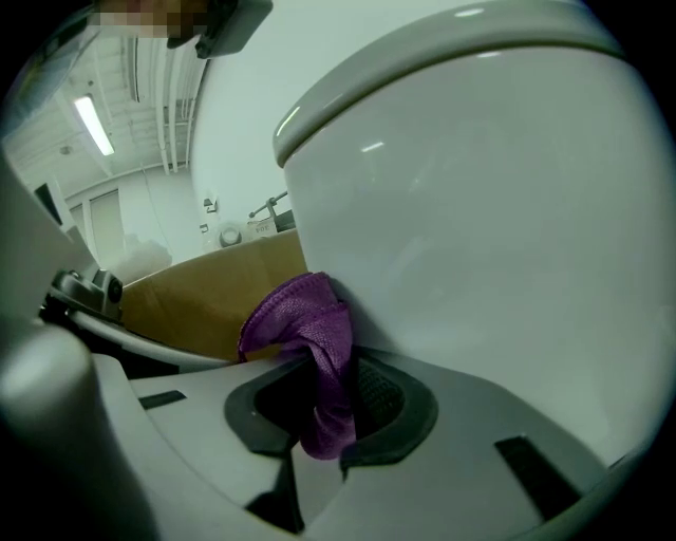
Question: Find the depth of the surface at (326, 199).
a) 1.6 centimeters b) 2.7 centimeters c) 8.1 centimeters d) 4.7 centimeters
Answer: c

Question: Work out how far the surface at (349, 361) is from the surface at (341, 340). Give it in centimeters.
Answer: 1.4 centimeters

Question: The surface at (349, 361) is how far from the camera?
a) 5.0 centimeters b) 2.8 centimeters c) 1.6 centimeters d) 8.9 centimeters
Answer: d

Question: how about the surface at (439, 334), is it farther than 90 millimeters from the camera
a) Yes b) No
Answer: b

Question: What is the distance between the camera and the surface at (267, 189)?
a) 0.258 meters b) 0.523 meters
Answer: b

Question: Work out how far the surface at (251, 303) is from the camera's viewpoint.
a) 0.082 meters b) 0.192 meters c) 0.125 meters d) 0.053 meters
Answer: b

